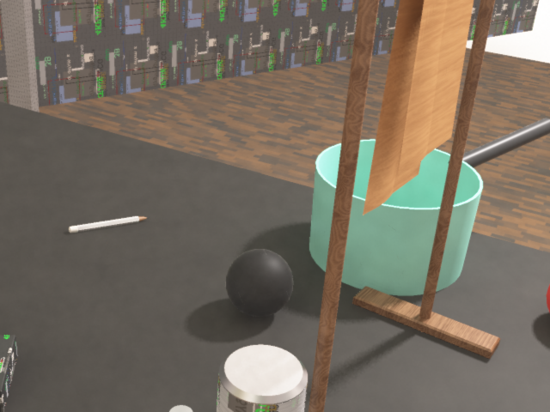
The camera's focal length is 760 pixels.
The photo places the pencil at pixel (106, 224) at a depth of 971 mm.
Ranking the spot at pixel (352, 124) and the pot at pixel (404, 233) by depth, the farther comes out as the pot at pixel (404, 233).
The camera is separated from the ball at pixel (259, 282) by 783 mm.
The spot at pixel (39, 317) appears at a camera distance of 796 mm.
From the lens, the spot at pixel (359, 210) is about 850 mm away.
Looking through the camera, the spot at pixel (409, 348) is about 797 mm away.
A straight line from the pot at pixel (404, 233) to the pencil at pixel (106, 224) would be 382 mm long.
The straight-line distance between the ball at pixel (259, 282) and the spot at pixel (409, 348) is 173 mm.
